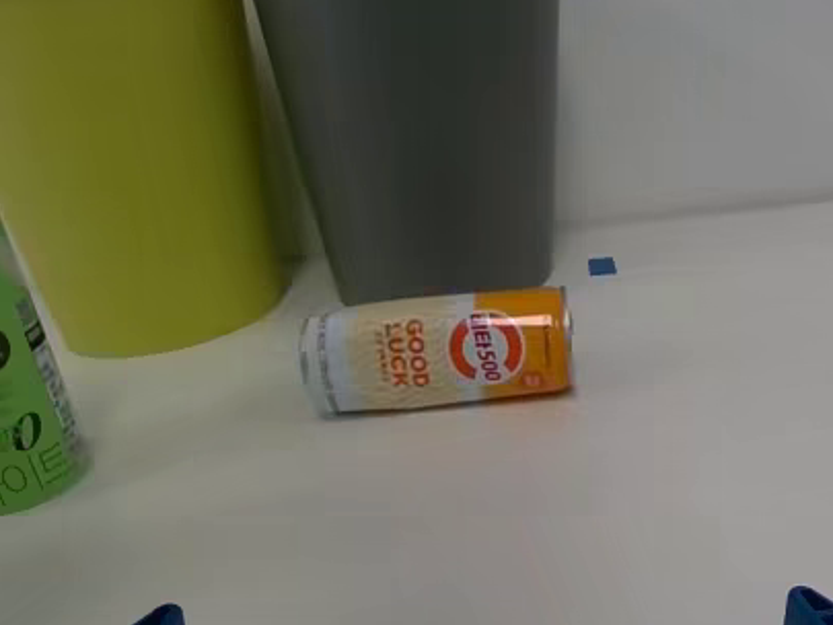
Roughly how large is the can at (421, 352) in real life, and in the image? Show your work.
Actual span ≈ 13.1 cm
Opposite edges: (302, 362), (570, 340)
Span in the image = sqrt((570 - 302)^2 + (362 - 340)^2) = 269 px
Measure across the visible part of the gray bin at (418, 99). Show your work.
Actual span ≈ 16.7 cm
Opposite edges: (289, 119), (553, 93)
Span in the image = sqrt((553 - 289)^2 + (119 - 93)^2) = 265 px
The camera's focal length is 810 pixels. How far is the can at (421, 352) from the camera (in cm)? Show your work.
Distance from the camera = focal length * actual span / span in the image = 810 * 13.1 / 269 = 39.4 cm
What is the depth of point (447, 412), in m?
0.412
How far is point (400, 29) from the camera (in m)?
0.438
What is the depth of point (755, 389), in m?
0.397
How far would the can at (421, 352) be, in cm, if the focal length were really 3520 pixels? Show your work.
Distance from the camera = focal length * actual span / span in the image = 3520 * 13.1 / 269 = 171.4 cm
